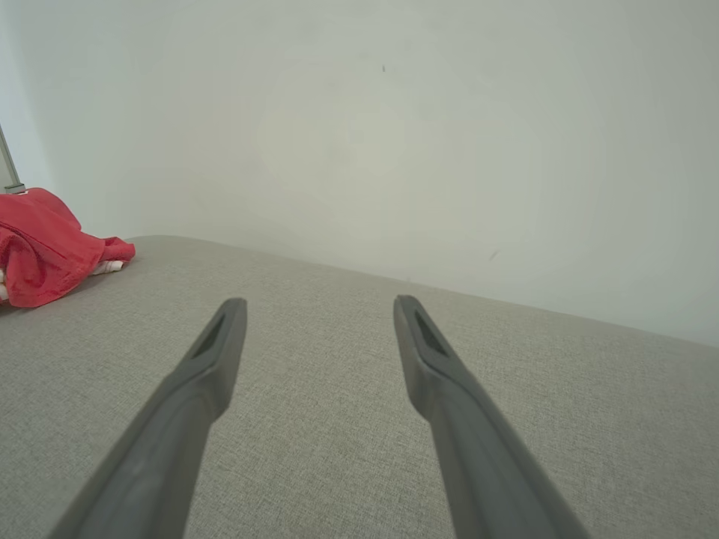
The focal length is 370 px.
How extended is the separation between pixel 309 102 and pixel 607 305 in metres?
0.532

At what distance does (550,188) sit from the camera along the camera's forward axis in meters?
0.505

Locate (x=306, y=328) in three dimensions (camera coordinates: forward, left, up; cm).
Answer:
(34.4, 4.9, -5.6)

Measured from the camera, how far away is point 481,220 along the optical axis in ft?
1.816

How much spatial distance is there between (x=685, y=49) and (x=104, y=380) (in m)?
0.657

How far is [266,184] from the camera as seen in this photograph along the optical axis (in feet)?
2.256

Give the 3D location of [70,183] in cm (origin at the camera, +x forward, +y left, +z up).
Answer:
(94.3, 77.7, 23.5)

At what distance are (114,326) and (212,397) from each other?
1.102ft

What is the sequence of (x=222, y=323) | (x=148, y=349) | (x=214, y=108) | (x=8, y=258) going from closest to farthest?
(x=222, y=323) → (x=148, y=349) → (x=8, y=258) → (x=214, y=108)

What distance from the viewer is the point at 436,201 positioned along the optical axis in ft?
1.872

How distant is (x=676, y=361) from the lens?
31.7 cm

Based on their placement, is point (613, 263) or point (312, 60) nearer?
point (613, 263)

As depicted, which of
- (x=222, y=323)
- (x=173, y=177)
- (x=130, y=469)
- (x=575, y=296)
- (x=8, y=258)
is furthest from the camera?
(x=173, y=177)

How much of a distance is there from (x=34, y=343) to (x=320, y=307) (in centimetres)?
28.1

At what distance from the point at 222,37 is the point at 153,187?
36.2 cm

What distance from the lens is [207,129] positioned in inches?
27.58

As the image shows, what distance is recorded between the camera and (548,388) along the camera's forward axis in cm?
27.7

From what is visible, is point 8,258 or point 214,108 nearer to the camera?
point 8,258

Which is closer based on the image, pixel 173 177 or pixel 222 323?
pixel 222 323

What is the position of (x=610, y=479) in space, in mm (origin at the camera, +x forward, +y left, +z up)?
(207, -145, -121)

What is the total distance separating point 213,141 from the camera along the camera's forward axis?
704 millimetres

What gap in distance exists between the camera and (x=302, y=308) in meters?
0.380

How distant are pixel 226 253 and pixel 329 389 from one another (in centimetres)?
34.4
